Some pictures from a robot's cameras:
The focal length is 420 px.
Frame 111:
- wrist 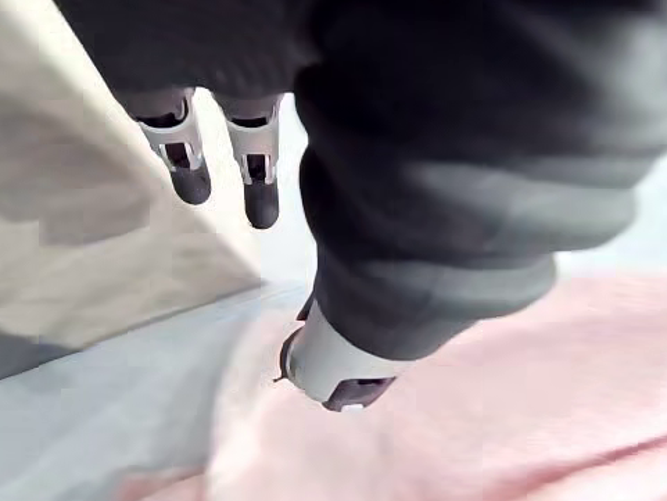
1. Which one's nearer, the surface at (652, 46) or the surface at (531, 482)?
The surface at (652, 46)
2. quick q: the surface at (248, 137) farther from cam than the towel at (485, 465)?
No
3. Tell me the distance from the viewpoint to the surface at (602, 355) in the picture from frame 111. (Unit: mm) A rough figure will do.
202 mm
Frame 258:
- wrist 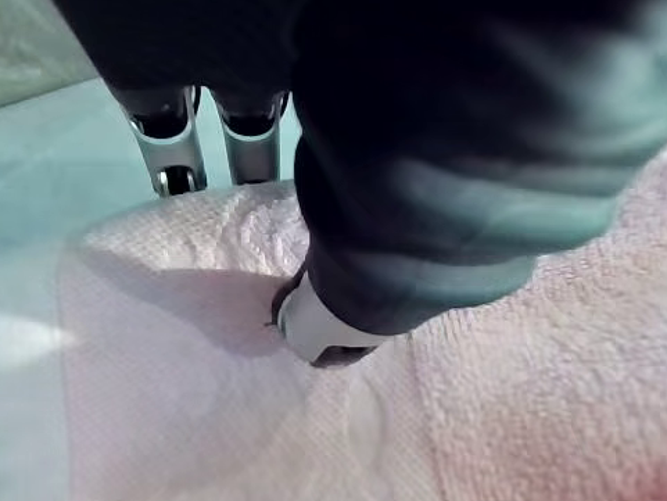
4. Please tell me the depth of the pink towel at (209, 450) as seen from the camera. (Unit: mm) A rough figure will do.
124 mm
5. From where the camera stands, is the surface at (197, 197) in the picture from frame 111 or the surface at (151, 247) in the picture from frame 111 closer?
The surface at (197, 197) in the picture from frame 111
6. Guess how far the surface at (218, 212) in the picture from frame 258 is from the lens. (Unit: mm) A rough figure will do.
133 mm
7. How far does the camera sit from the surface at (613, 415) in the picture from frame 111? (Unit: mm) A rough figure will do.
186 mm
